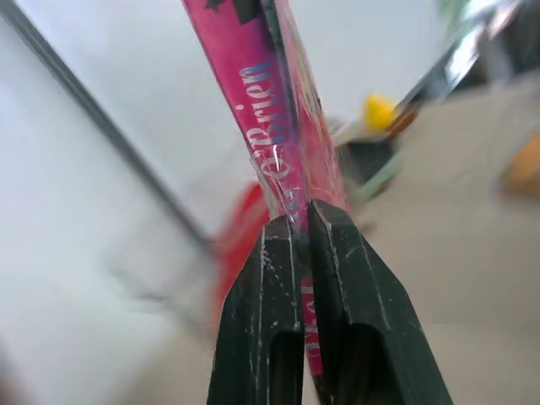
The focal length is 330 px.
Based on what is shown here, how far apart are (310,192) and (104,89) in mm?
641

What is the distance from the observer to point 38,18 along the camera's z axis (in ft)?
1.834

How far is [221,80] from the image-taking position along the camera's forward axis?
9.4 cm

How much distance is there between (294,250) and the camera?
75 mm

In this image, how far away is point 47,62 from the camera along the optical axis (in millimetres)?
571

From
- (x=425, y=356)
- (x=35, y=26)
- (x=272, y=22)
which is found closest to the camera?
(x=425, y=356)

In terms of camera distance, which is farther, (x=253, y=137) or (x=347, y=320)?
(x=253, y=137)

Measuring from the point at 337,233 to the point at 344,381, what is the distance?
0.030 m

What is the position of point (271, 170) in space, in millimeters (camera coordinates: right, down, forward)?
(0, -9, 98)

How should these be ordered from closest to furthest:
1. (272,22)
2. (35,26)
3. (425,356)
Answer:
1. (425,356)
2. (272,22)
3. (35,26)

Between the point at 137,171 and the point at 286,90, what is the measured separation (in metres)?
0.626

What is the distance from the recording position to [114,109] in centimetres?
62.9

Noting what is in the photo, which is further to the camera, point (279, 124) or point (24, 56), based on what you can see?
point (24, 56)

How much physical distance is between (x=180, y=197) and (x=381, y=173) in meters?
0.403

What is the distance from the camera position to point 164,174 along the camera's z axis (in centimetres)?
68.4

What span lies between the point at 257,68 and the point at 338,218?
4.6cm

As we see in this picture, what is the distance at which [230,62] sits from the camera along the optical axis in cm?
9.2

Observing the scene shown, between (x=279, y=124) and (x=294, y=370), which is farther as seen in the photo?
(x=279, y=124)

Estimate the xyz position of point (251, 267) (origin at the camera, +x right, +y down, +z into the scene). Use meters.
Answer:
(-0.004, 0.014, 0.071)

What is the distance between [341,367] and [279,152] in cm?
5.8

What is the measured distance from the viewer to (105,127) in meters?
0.625

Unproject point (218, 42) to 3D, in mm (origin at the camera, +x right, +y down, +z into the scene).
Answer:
(-14, -43, 90)

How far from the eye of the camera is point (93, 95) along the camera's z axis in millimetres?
609
